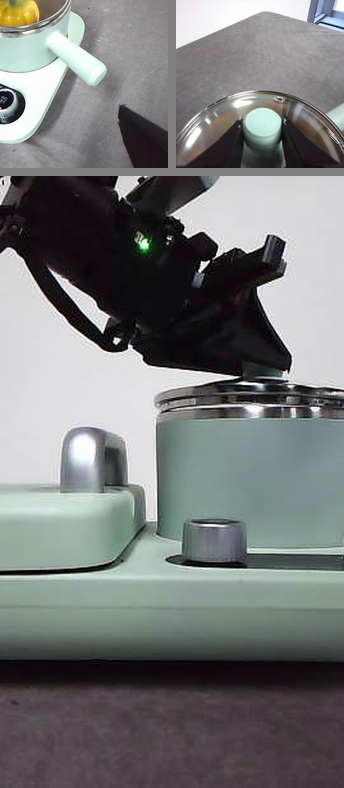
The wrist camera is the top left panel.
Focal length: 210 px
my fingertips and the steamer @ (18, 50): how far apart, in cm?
15.9

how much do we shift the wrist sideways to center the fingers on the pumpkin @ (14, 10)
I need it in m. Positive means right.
-0.061

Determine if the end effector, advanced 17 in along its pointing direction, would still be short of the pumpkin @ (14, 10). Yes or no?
No

